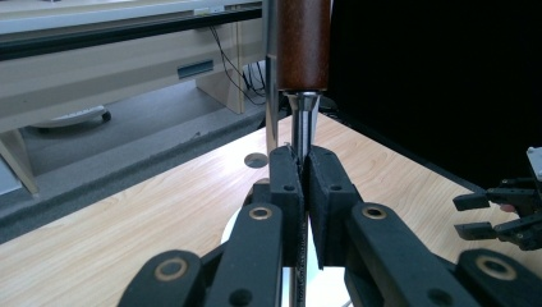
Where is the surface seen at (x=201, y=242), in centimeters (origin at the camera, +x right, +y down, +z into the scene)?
(-10.5, 13.2, 41.3)

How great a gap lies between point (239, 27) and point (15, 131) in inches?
52.54

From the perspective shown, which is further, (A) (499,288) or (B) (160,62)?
(B) (160,62)

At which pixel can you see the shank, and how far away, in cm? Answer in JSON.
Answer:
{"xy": [298, 137], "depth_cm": 10.0}

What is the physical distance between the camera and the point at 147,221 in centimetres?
44.0

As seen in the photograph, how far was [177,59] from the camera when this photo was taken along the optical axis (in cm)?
140.5

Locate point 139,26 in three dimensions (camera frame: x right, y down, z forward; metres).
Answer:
(-0.446, -0.432, 0.935)

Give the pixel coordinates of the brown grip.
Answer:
(303, 41)

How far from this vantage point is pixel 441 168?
50.25 inches

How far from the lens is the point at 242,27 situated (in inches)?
59.26

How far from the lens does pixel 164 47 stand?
1.337 metres

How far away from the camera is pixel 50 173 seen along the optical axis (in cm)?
137.5

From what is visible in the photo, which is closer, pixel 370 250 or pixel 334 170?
pixel 370 250

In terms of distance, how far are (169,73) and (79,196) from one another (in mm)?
719

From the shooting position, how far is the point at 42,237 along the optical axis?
414 millimetres

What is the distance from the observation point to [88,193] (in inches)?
50.19

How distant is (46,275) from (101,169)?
118.0 centimetres

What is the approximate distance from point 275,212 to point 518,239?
0.376 meters

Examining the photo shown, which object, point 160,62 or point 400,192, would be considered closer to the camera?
point 400,192
